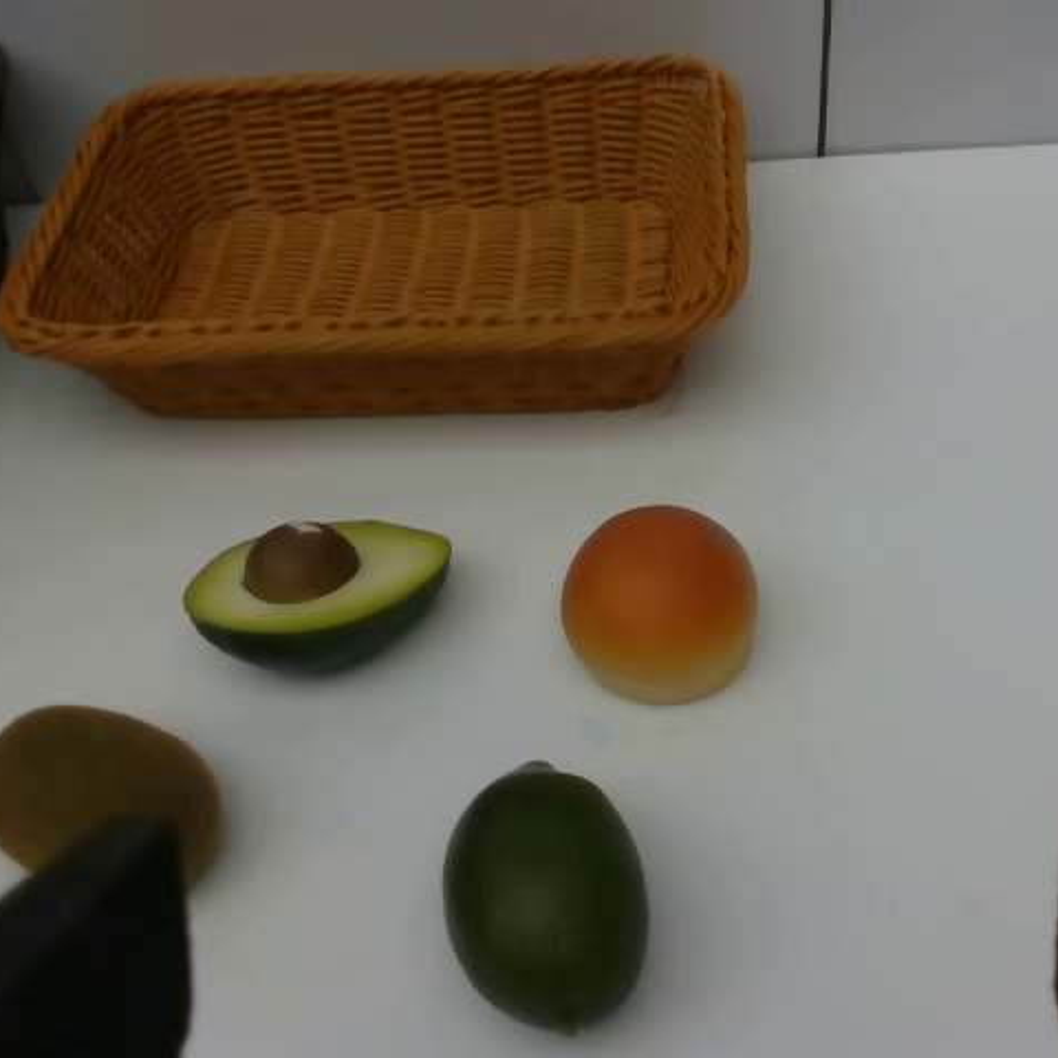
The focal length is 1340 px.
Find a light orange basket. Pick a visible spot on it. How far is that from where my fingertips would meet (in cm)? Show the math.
Where the fingertips would meet: at (616, 865), depth ≈ 12.0 cm
Light orange basket: at (389, 364), depth ≈ 52.4 cm
Ahead = object depth - fingertip depth = 52.4 - 12.0 = 40.4 cm
Right of the fingertips ≈ -8.1 cm
Down from the fingertips ≈ -9.5 cm
Total distance = √(ahead² + right² + down²) = √(40.4² + (-8.1)² + (-9.5)²) = 42.3 cm
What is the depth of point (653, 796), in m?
0.434
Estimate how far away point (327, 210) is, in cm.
68.0
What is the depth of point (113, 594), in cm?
50.9
